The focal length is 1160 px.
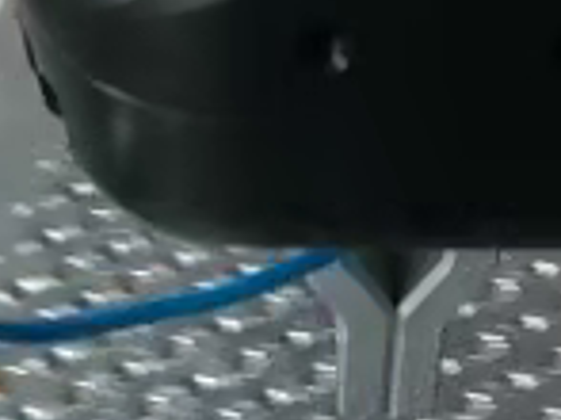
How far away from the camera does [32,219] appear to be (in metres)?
0.346

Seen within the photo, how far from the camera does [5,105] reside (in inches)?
15.08

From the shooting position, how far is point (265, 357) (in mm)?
307

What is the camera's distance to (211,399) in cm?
29.6

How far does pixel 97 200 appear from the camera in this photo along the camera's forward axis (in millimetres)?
350

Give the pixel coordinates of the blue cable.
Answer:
[112,311]

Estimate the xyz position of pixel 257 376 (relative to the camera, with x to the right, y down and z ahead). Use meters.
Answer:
(-0.006, 0.043, 0.301)

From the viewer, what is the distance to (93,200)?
13.78 inches

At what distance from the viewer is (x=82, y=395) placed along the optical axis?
30.1 cm

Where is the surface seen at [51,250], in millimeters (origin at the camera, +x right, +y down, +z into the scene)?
(-66, 12, 336)

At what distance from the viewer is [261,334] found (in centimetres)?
31.0
